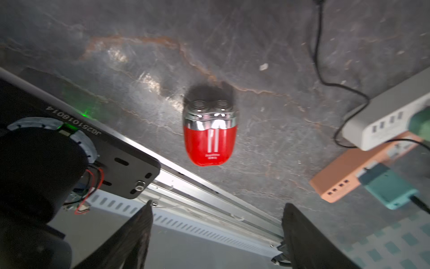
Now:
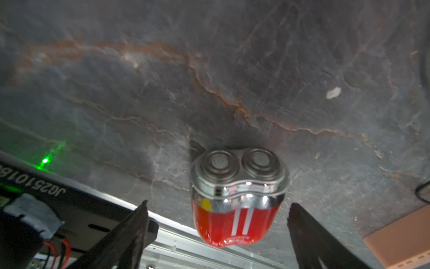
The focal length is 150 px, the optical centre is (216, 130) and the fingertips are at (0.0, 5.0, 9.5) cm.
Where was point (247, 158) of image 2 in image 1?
[215, 104]
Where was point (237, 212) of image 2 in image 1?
[210, 132]
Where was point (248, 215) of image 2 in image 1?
[217, 135]
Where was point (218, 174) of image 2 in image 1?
[198, 108]
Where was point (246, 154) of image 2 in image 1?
[214, 102]
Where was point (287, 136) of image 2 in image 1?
[240, 95]
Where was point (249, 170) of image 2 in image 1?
[216, 108]
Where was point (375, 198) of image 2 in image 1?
[308, 144]
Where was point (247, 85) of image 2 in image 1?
[213, 61]
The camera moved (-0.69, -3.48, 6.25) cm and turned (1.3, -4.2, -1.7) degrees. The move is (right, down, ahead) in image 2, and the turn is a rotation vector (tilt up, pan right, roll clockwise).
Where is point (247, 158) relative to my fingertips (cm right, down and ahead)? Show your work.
Same point in image 1: (215, 104)
Lens distortion: small
Without the rotation = (215, 104) rotated by (-1.3, 4.2, 1.7) degrees = (227, 108)
Disparity in y = 108 - 158 = -50 px
Pixels from centre = 108 - 130 = -22 px
Depth = (focal length × move down - pixels from centre × move ahead) / disparity = (150 × (-3.48) - (-22) × 6.25) / (-50) = (-522 - (-137.5)) / (-50) = -384.5 / (-50) = 7.7 cm
Right of the camera = (x - centre x) × depth / focal length = (247 - 216) × 7.7 / 150 = 1.6 cm
Down from the camera = (y - centre y) × depth / focal length = (158 - 130) × 7.7 / 150 = 1.4 cm
Offset = (right, down, depth) - fingertips = (1.6, 1.4, 7.7) - (0.0, 5.0, 9.5) = (1.6, -3.6, -1.8) cm
Is that point where the fingertips would close? no
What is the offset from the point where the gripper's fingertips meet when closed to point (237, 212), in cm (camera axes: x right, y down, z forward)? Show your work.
Same point in image 1: (210, 132)
Lens distortion: small
Without the rotation = (210, 132) rotated by (-1.3, 4.2, 1.7) degrees = (221, 135)
Disparity in y = 135 - 212 = -77 px
Pixels from centre = 135 - 130 = 5 px
Depth = (focal length × move down - pixels from centre × move ahead) / disparity = (150 × (-3.48) - 5 × 6.25) / (-77) = (-522 - 31.25) / (-77) = -553.25 / (-77) = 7.2 cm
Right of the camera ≈ 1.0 cm
Down from the camera ≈ 3.7 cm
Offset = (right, down, depth) - fingertips = (1.0, 3.7, 7.2) - (0.0, 5.0, 9.5) = (1.0, -1.3, -2.3) cm
Is that point where the fingertips would close? no
